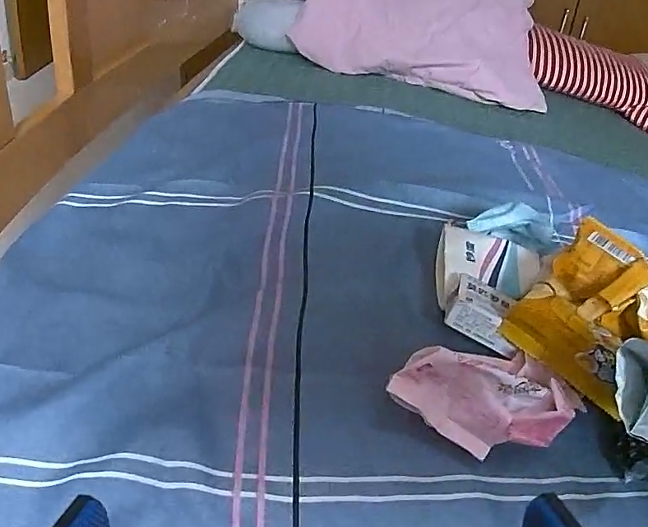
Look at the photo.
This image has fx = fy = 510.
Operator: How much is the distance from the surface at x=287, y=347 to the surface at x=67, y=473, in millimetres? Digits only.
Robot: 177
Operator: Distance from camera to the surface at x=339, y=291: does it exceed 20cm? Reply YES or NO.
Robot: YES
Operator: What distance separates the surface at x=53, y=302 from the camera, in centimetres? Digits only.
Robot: 37
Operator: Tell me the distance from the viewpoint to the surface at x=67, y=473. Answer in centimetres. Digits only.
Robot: 25
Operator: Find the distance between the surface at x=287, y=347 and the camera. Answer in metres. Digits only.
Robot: 0.36
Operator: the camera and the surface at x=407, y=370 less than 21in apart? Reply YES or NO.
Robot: YES
